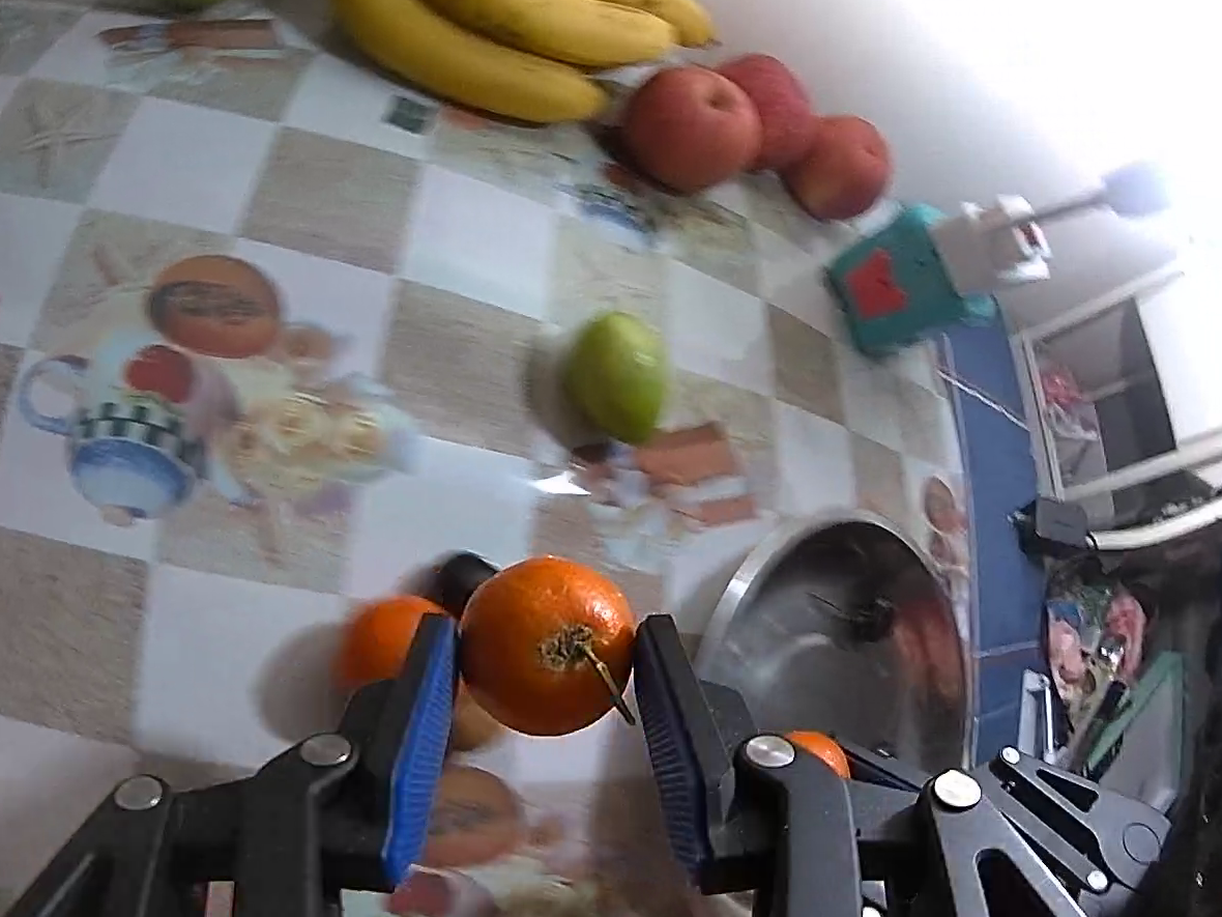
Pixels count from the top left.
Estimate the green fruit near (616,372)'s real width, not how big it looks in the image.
around 4.1 cm

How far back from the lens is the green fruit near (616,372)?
around 24.0 cm

